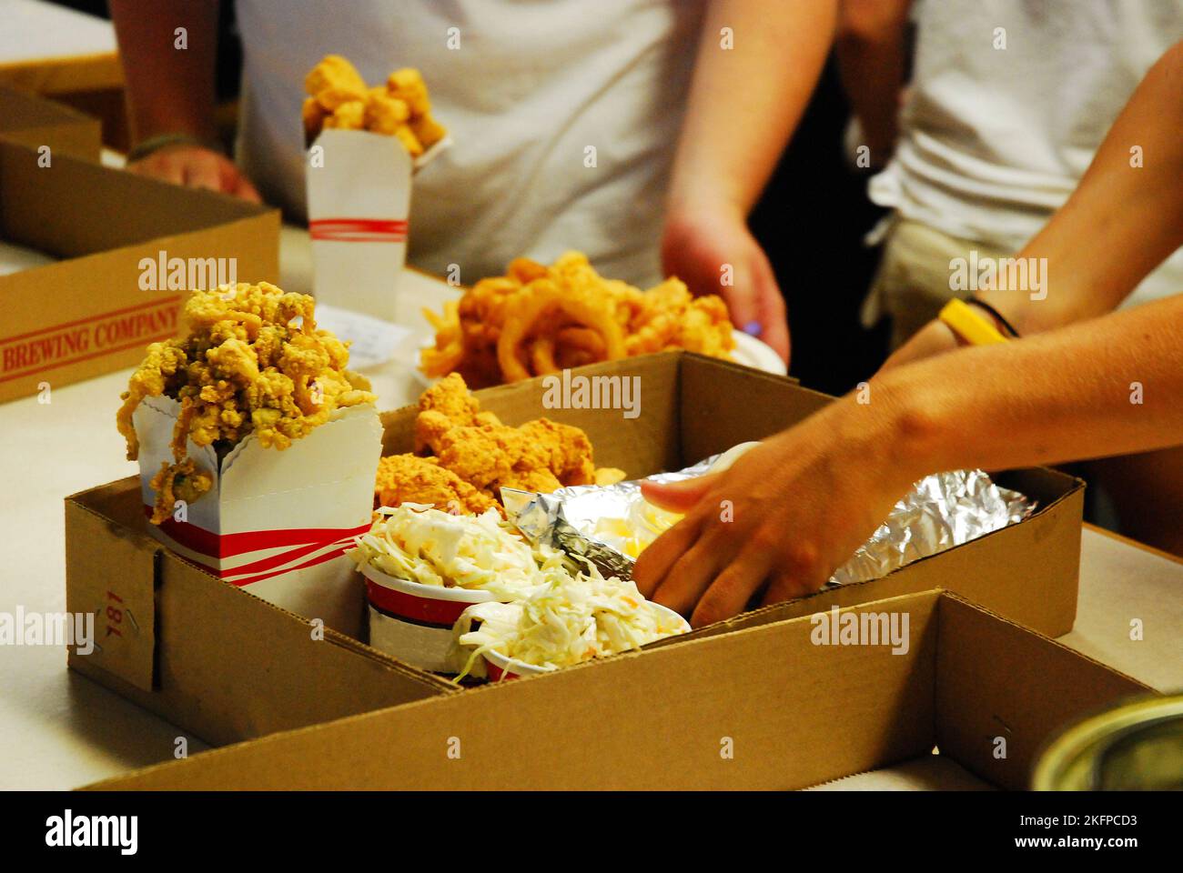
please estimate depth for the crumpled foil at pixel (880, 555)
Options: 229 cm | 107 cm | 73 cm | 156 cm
107 cm
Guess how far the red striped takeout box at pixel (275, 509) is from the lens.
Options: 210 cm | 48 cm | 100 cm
100 cm
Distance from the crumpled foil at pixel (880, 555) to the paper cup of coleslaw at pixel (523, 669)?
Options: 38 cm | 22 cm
22 cm
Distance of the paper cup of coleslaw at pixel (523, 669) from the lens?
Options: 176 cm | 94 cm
94 cm
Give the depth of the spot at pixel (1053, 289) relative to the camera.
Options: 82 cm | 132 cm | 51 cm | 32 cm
132 cm
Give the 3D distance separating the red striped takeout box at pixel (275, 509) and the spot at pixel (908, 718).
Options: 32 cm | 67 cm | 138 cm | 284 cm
32 cm
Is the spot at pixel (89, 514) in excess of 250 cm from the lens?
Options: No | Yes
No
